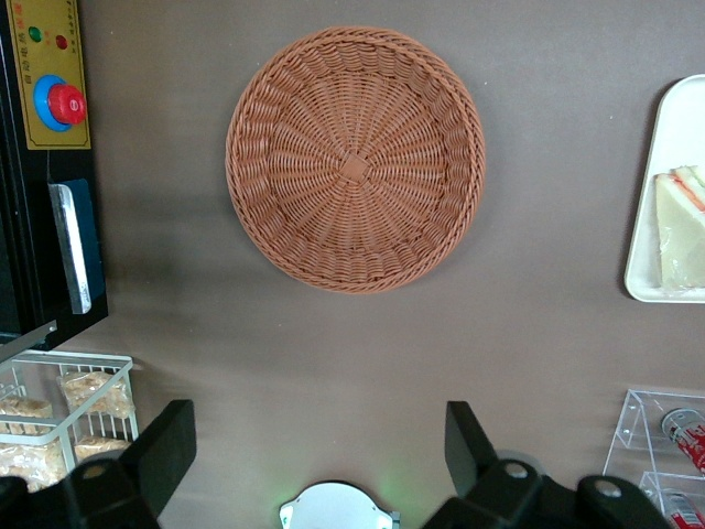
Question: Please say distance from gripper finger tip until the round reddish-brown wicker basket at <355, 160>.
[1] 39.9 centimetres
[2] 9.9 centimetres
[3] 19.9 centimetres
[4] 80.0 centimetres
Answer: 1

